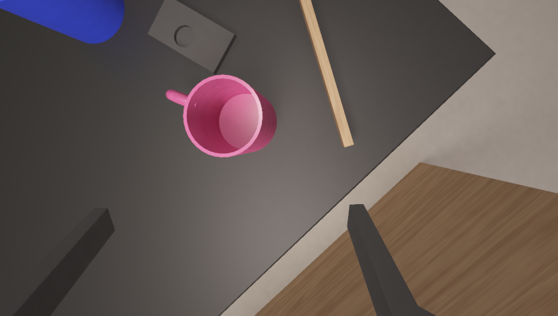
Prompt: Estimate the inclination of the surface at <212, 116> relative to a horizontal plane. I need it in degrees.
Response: 90

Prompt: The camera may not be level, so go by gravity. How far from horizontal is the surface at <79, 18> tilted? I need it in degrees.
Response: 90

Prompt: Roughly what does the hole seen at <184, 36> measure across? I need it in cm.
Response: 2.5

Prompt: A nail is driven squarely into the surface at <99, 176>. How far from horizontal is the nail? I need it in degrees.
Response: 90

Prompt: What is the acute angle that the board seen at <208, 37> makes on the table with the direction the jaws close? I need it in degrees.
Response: 32

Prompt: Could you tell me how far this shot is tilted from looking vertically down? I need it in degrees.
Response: 8

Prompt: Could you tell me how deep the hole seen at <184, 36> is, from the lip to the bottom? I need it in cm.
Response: 0.5

